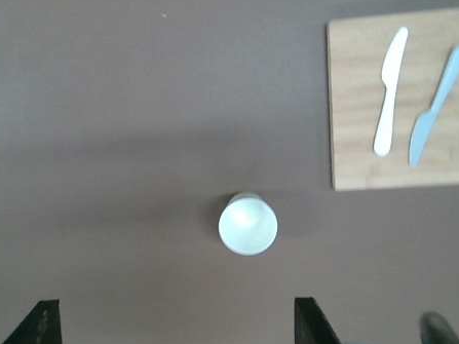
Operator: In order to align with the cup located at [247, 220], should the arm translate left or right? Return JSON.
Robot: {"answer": "right"}
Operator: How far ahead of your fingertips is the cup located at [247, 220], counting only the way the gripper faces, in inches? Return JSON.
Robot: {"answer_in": 15.1}
